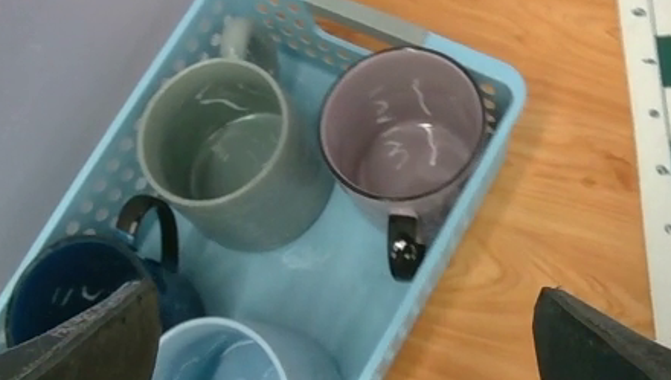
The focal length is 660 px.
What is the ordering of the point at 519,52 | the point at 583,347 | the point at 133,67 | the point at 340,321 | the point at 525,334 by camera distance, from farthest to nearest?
the point at 133,67
the point at 519,52
the point at 340,321
the point at 525,334
the point at 583,347

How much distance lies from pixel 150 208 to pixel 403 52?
0.186 m

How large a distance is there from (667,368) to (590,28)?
386 mm

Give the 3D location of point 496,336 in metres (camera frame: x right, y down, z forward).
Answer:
(0.095, 0.087, 0.384)

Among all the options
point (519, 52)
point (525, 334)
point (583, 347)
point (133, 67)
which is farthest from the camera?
point (133, 67)

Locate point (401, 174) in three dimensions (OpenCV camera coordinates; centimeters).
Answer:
(4.2, -0.9, 42.2)

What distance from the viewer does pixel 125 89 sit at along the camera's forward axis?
48.8 cm

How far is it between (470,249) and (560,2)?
182 millimetres

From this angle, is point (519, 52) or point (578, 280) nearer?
point (578, 280)

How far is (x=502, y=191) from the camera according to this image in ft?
1.356

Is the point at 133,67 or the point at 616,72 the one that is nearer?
the point at 616,72

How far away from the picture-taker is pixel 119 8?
1.500ft

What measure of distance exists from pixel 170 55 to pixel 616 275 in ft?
0.975

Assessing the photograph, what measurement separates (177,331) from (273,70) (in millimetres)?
200

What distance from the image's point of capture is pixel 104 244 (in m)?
0.367

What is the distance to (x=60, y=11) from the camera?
41.4cm

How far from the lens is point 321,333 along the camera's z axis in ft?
1.334

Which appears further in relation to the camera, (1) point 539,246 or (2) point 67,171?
(2) point 67,171

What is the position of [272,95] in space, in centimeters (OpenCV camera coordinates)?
(-3.7, -5.5, 39.0)

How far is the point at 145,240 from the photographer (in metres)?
0.433

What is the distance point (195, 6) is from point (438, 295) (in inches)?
9.08

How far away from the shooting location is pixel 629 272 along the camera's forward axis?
379 mm

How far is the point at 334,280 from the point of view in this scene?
41.6 cm
